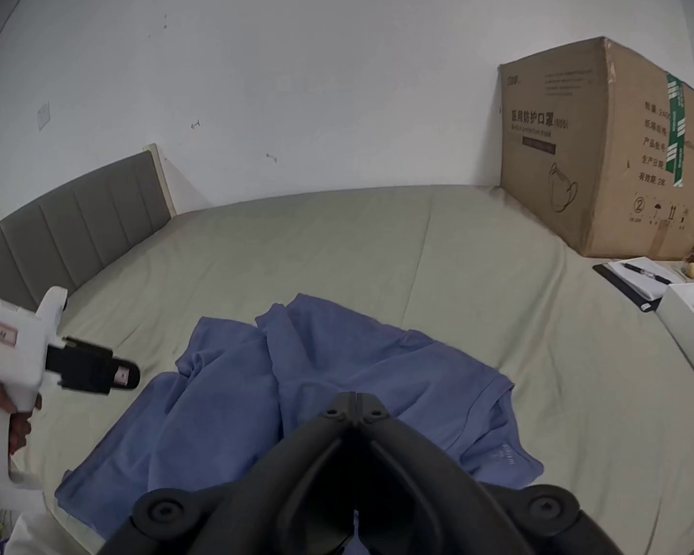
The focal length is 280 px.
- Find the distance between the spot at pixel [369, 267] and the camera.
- The depth is 0.523 m.
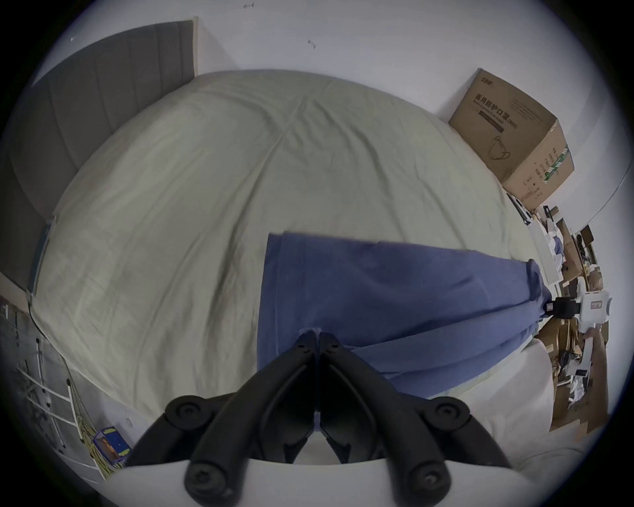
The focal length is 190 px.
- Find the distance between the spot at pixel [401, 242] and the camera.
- The depth is 0.211 m.
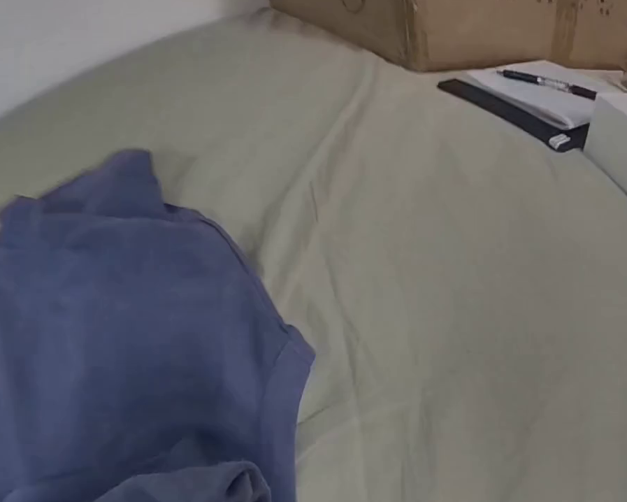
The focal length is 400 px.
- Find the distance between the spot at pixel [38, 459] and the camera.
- The depth is 0.152 m.
